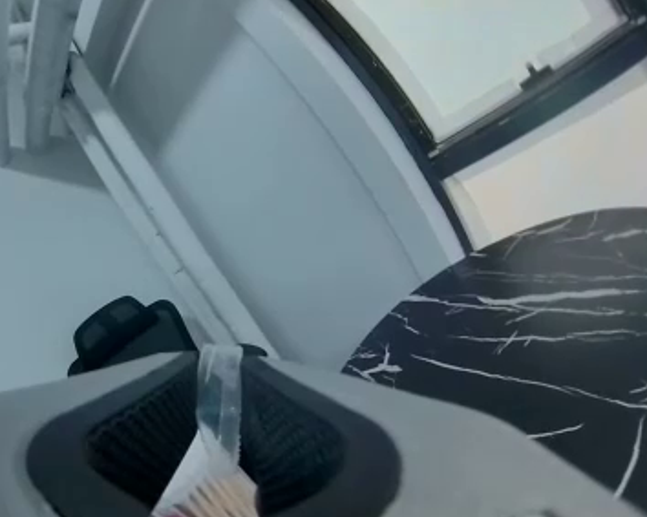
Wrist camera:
Guess how far the surface at (468,136) is from the lens.
(a) 82.9 cm
(b) 55.0 cm
Answer:
a
Find the depth of the surface at (386,203).
(a) 128.7 cm
(b) 73.3 cm
(c) 23.8 cm
(d) 41.8 cm
Answer:
b
Which of these two is further from the camera: the surface at (97,311), the surface at (459,360)?
(a) the surface at (97,311)
(b) the surface at (459,360)
Answer:
a
Distance of the surface at (337,212) from the lens?
(a) 44.9 cm
(b) 80.3 cm
Answer:
b
Estimate depth: the surface at (156,46).
(a) 65.1 cm
(b) 39.9 cm
(c) 24.4 cm
Answer:
a
